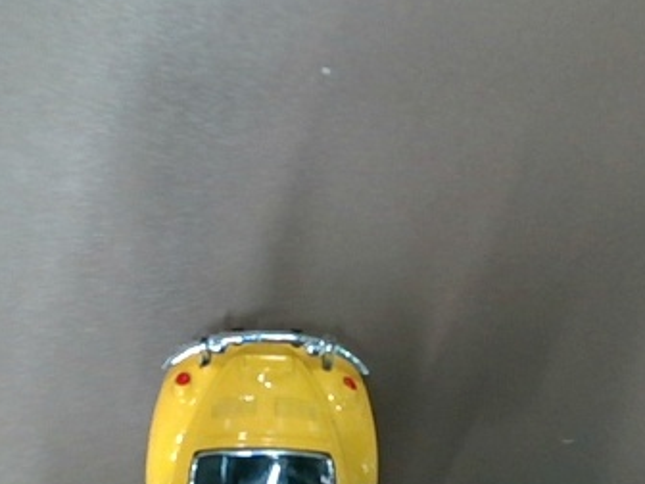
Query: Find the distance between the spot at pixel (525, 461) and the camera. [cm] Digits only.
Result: 16.8
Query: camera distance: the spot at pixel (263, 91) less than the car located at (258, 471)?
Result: no
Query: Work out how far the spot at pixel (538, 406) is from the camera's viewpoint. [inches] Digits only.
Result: 6.6
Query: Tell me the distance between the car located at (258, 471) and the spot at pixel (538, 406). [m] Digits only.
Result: 0.071
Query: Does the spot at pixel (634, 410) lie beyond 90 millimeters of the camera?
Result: yes
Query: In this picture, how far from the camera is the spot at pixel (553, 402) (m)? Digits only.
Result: 0.168
